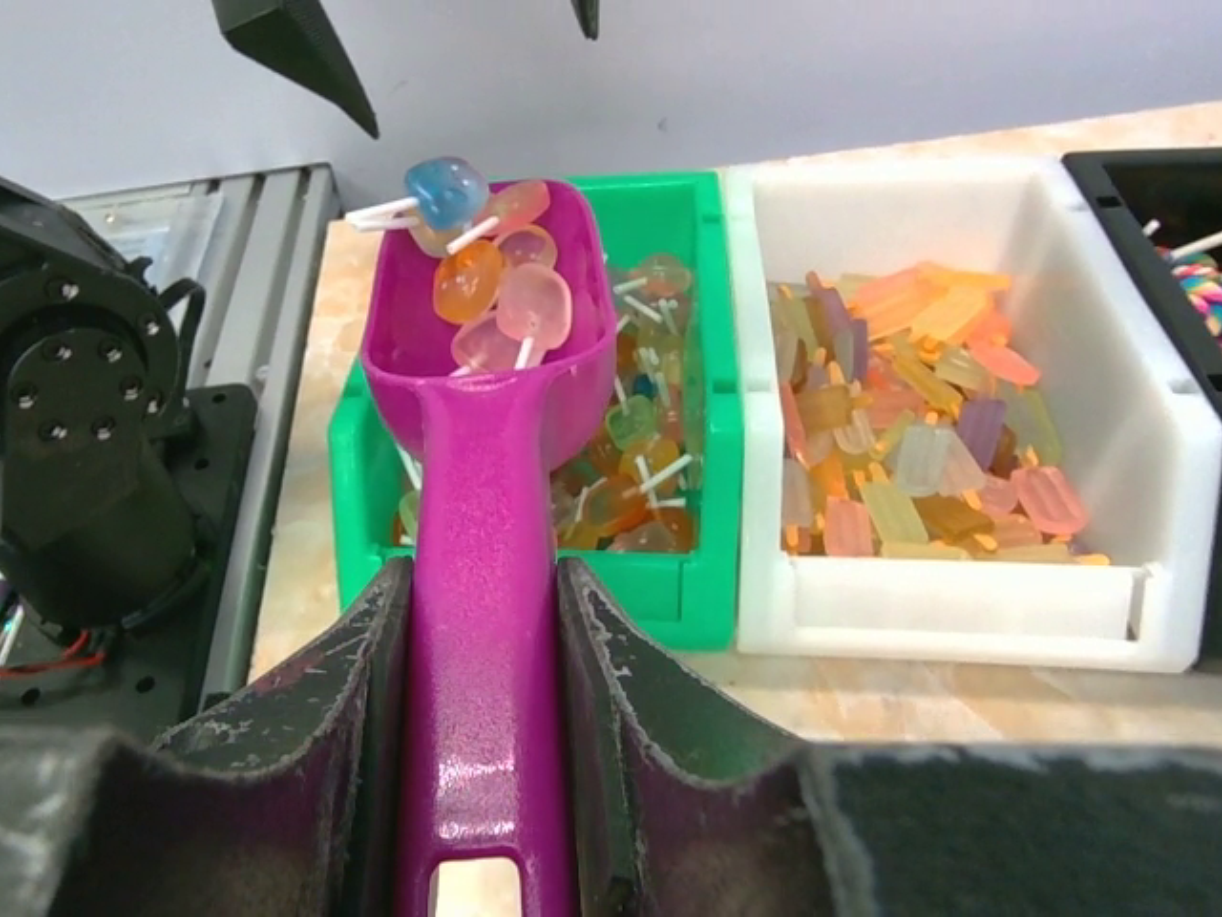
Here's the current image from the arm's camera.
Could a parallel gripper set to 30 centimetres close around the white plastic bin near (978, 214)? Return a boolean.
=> true
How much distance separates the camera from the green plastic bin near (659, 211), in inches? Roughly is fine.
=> ~13 inches
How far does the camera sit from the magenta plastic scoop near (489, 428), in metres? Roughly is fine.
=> ~0.15 metres
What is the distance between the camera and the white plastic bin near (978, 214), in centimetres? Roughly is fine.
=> ~31 centimetres
